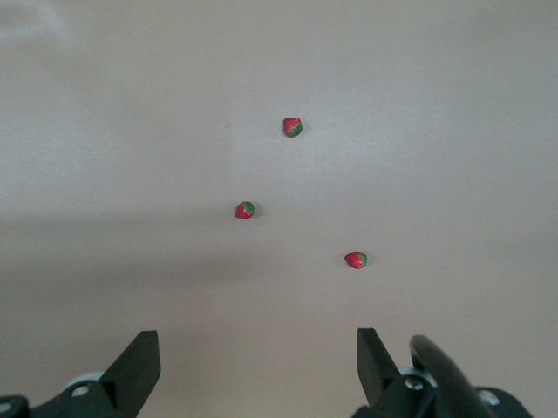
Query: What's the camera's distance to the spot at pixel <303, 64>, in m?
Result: The camera is separated from the spot at pixel <303, 64> by 0.593 m.
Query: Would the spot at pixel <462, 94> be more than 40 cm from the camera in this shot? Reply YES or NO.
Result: YES
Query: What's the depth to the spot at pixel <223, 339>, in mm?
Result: The z-distance from the camera to the spot at pixel <223, 339> is 658 mm.
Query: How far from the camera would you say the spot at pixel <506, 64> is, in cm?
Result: Measured from the camera, the spot at pixel <506, 64> is 59.4 cm away.
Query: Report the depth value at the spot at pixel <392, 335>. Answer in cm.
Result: The spot at pixel <392, 335> sits 65.8 cm from the camera.
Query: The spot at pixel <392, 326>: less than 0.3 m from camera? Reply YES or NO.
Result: NO
